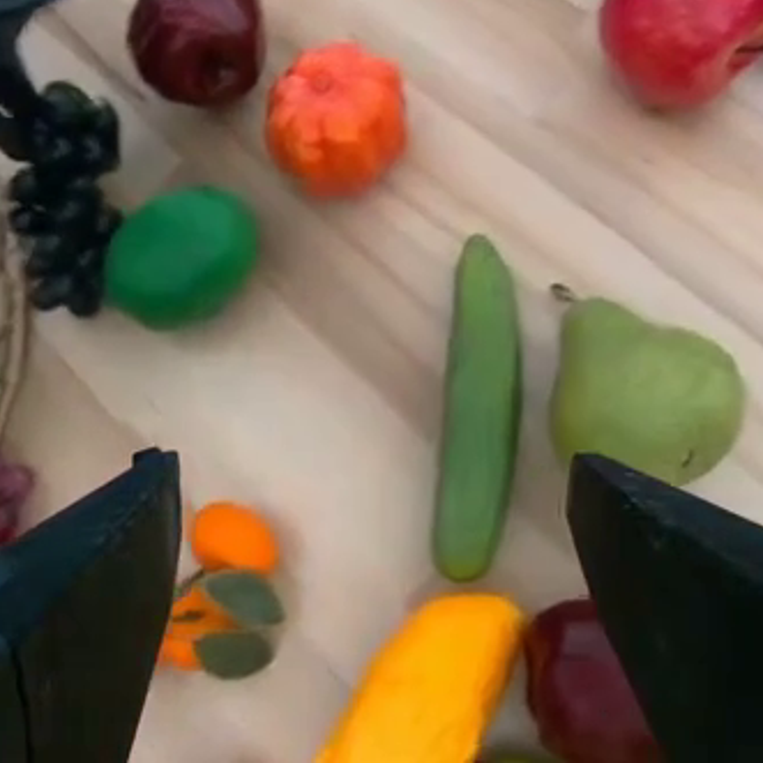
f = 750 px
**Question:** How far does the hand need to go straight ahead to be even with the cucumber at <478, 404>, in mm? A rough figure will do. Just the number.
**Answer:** 220

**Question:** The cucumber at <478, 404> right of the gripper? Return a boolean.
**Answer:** True

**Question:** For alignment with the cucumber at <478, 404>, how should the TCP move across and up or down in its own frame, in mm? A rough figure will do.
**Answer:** 65 to the right, then 87 down

